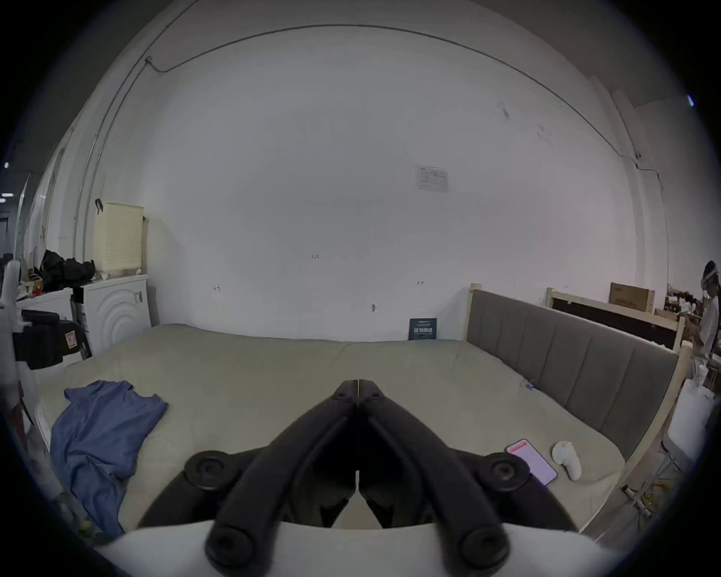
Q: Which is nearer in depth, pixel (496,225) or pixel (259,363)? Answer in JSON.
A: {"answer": "pixel (259,363)"}
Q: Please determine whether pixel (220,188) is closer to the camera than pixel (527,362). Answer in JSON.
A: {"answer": false}
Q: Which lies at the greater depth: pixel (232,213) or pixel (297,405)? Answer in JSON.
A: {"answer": "pixel (232,213)"}
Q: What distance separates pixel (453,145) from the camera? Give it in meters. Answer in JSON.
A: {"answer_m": 1.112}
